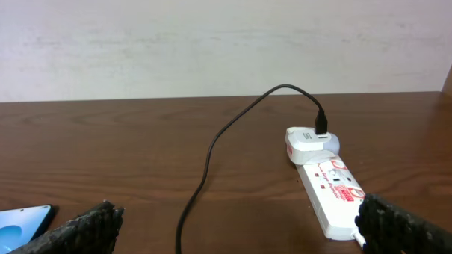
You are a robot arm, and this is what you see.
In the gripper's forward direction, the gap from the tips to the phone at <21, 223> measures 14.2 cm.
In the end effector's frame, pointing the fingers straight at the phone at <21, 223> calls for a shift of 25.0 cm to the left and 14.5 cm down.
